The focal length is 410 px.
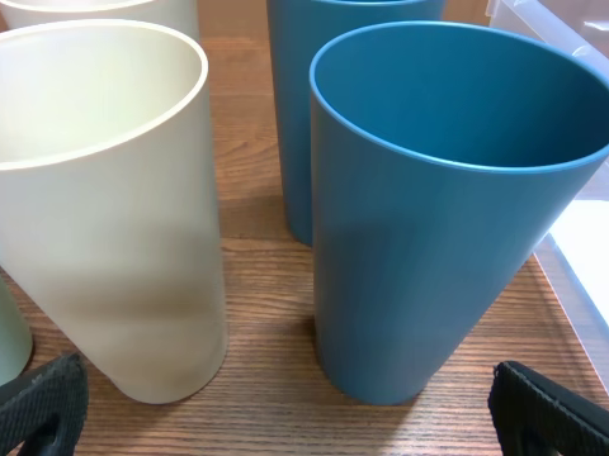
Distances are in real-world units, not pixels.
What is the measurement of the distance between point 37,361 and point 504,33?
281 mm

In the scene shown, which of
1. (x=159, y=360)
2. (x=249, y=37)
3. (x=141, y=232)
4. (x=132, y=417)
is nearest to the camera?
(x=141, y=232)

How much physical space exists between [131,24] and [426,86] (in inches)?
4.55

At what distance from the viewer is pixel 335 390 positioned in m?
0.223

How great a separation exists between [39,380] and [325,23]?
178 mm

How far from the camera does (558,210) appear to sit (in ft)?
0.376

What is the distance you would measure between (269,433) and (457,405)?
0.328 ft

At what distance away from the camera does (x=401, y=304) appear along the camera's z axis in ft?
0.472

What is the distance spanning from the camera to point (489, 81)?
0.158 m

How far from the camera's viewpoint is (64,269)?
0.398 ft

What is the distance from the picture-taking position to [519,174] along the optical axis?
0.094 meters

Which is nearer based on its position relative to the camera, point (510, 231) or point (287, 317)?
point (510, 231)

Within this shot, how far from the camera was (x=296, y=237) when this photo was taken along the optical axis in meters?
0.299

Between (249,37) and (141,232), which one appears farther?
(249,37)

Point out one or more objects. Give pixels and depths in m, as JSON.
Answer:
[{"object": "beige cup", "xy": [88, 190], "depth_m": 0.103}, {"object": "dark blue cup", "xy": [442, 190], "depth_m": 0.101}]

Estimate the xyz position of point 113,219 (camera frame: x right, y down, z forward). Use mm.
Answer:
(-54, -2, 114)

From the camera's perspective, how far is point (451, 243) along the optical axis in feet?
0.377

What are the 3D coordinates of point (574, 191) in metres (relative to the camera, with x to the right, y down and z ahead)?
(0.070, -0.009, 0.109)
